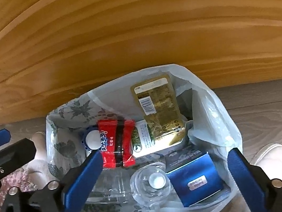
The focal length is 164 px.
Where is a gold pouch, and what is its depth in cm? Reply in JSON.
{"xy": [160, 109], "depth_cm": 25.4}
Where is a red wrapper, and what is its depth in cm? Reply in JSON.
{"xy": [116, 145], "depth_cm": 26.6}
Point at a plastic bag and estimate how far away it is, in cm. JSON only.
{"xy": [209, 114], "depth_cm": 19.2}
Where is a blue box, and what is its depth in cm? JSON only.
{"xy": [197, 180], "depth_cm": 18.6}
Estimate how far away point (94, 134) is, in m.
0.29
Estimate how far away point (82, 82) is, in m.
0.23
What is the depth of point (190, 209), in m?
0.17
